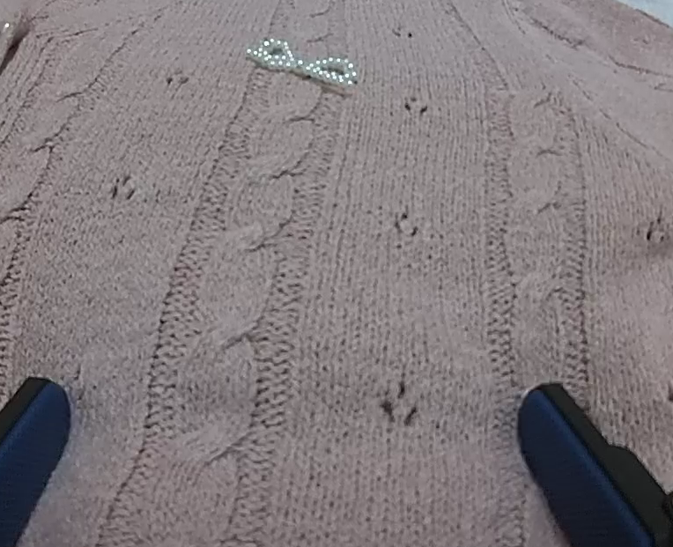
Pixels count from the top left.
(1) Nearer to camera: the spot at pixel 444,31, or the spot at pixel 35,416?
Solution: spot at pixel 35,416
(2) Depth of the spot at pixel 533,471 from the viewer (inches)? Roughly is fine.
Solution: 4
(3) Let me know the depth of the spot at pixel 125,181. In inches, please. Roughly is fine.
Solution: 5
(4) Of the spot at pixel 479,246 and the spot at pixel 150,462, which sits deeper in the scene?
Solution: spot at pixel 479,246
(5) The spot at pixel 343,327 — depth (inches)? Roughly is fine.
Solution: 4
